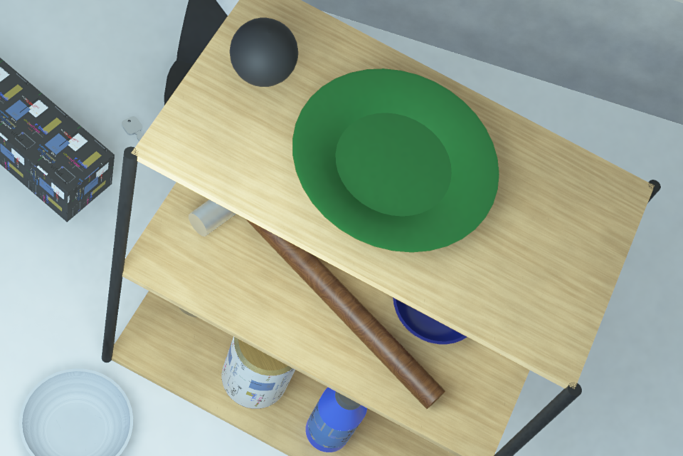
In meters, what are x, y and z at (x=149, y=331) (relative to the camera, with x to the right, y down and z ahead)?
(-0.215, 0.116, 1.349)

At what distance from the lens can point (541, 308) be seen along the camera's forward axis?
0.971 m

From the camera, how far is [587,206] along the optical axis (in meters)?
1.028

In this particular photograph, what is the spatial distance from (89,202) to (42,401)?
0.253 m

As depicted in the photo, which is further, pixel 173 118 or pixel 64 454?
pixel 64 454

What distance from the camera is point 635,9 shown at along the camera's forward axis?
1.664 metres

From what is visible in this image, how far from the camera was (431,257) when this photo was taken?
38.24 inches

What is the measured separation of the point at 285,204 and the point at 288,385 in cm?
43.6

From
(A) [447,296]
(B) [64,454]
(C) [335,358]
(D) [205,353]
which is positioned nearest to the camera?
(A) [447,296]

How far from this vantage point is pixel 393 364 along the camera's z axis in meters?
1.134

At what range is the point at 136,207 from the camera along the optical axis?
142.7 cm

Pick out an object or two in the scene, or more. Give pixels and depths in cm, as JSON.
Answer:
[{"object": "key", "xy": [132, 127], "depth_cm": 147.3}, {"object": "bottle", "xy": [334, 421], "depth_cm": 125.1}]

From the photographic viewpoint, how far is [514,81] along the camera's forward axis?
5.377 ft

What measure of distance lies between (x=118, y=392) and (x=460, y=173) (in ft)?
1.606

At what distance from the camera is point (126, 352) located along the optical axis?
1.332 meters

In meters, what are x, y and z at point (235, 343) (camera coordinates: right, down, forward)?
(-0.110, 0.120, 1.249)

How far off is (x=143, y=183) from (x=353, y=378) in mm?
438

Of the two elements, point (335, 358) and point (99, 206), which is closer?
point (335, 358)
